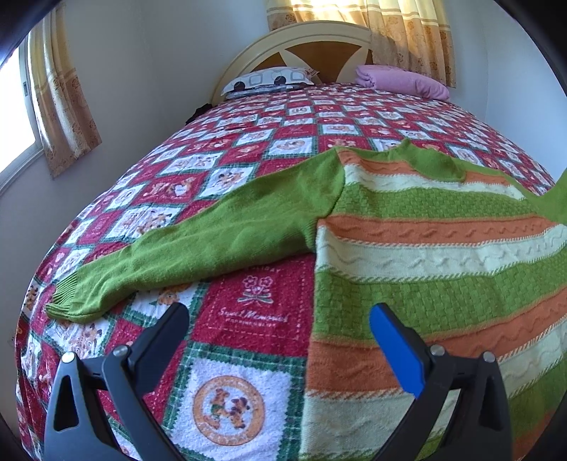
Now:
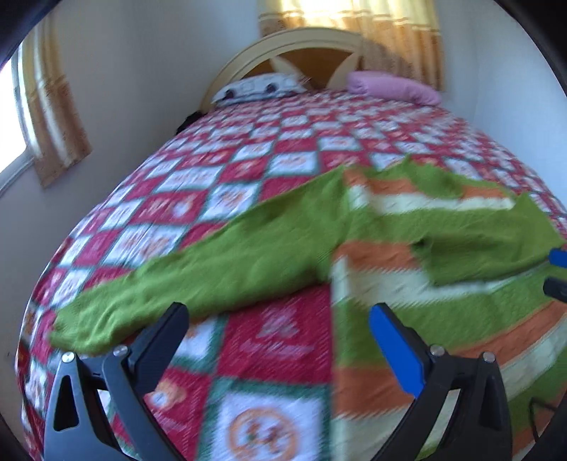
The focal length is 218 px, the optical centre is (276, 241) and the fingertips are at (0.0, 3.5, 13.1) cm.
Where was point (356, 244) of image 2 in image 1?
[342, 218]
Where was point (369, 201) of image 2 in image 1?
[361, 179]
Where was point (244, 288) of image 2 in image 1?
[224, 255]
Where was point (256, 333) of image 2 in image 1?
[233, 300]
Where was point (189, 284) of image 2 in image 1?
[175, 254]
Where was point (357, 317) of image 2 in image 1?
[333, 287]
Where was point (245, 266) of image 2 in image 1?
[228, 236]
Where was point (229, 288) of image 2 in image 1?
[210, 256]
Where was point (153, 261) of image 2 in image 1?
[147, 236]
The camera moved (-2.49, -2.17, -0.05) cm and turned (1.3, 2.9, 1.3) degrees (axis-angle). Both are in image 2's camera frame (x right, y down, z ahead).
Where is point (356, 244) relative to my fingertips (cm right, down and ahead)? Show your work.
Match in image 1: (342, 218)
Lens distortion: small
Without the rotation = (342, 218) rotated by (-1.3, -2.9, -1.3) degrees = (330, 222)
Shift in x = 330 - 356 = -26 px
Pixels from centre = 330 - 276 = 54 px
Depth = (focal length · move right - pixels from centre · move ahead) / shift = (218 · (-2.49) - 54 · (-0.05)) / (-26) = (-542.82 - (-2.7)) / (-26) = -540.12 / (-26) = 20.8 cm
Right of the camera ≈ 8.0 cm
Down from the camera ≈ 0.3 cm
From the fingertips = (right, down, depth) - fingertips = (8.0, 0.3, 20.8) - (0.0, 3.5, 13.1) = (8.0, -3.2, 7.7) cm
If I closed now, would that point be between the fingertips? no
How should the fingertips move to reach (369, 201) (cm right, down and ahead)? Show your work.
Match in image 1: (361, 179)
Lens distortion: small
Without the rotation = (361, 179) rotated by (-1.3, -2.9, -1.3) degrees = (347, 184)
Shift in x = 347 - 369 = -22 px
Pixels from centre = 347 - 276 = 71 px
Depth = (focal length · move right - pixels from centre · move ahead) / shift = (218 · (-2.49) - 71 · (-0.05)) / (-22) = (-542.82 - (-3.55)) / (-22) = -539.27 / (-22) = 24.5 cm
Right of the camera ≈ 11.4 cm
Down from the camera ≈ -4.9 cm
From the fingertips = (right, down, depth) - fingertips = (11.4, -4.9, 24.5) - (0.0, 3.5, 13.1) = (11.4, -8.4, 11.4) cm
If I closed now, would that point be between the fingertips? no
